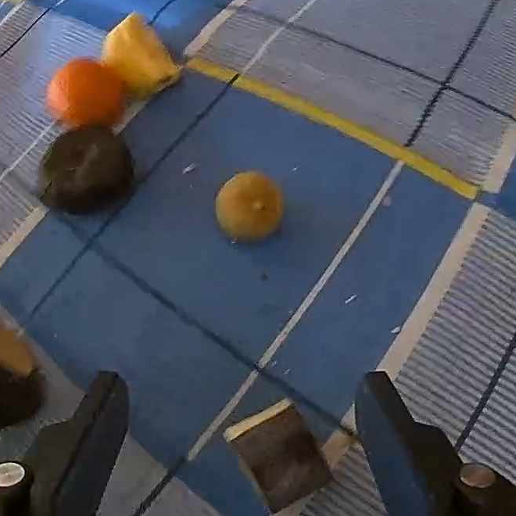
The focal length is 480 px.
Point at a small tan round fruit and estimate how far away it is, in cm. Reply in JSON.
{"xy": [249, 201], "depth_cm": 18.1}
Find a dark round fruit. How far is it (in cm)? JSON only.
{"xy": [87, 166], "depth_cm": 20.2}
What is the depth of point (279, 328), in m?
0.179
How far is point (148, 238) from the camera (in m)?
0.206
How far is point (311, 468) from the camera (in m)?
0.129
